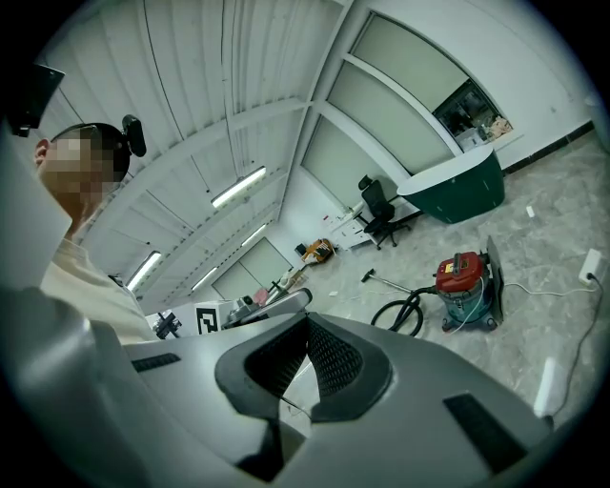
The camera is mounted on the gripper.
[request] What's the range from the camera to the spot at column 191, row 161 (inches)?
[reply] About 58.3 in.
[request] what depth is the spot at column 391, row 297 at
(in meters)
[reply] Around 1.335 m.
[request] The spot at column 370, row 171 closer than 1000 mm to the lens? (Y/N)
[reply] N
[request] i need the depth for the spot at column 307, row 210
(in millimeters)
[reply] It's 4585 mm away.
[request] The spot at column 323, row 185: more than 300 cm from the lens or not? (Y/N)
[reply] Y
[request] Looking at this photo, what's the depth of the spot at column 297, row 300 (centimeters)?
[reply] 19.9 cm or so.
